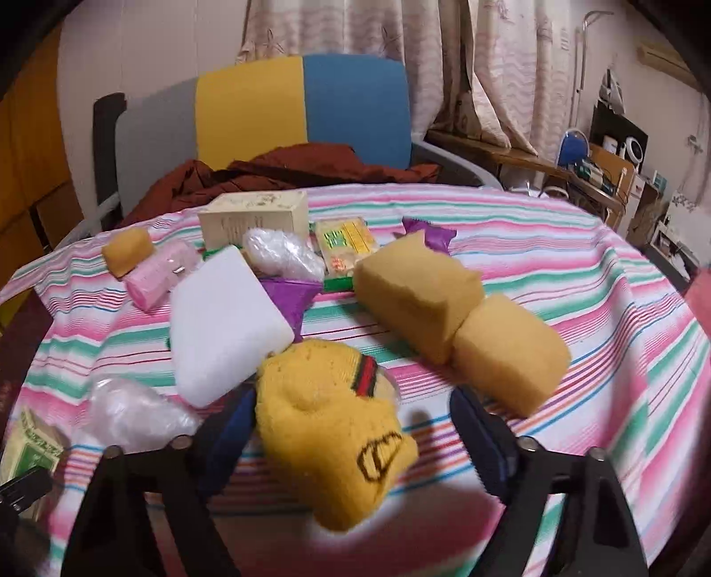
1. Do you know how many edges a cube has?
Twelve edges
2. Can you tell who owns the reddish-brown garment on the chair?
No, I can't tell who owns it from the photo.
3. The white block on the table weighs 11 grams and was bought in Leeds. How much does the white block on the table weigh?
It weighs 11 grams.
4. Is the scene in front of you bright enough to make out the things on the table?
Yes, the scene is lit well enough for the things on the table to be seen.
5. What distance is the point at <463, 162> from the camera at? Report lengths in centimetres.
63.6 cm
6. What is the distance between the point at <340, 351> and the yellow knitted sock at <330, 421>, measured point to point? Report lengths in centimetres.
3.0 cm
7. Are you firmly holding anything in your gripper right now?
No, my jaws are open and nothing appears to be firmly held.
